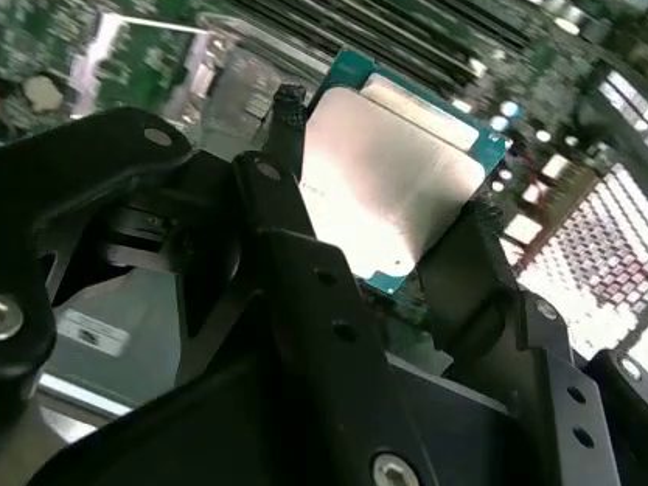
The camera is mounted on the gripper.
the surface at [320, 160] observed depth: 141 millimeters.
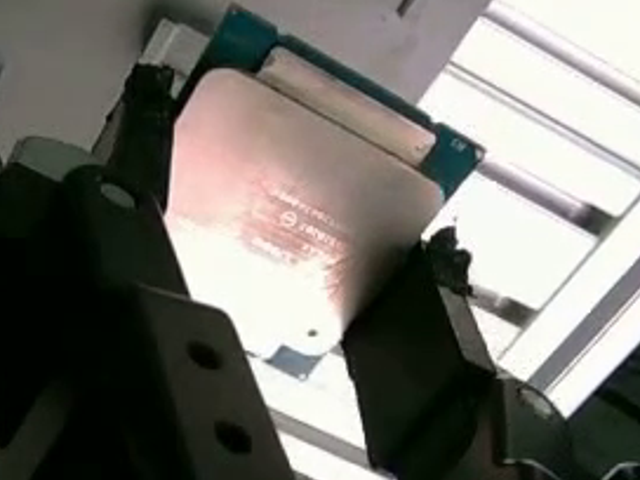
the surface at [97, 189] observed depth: 107 millimeters.
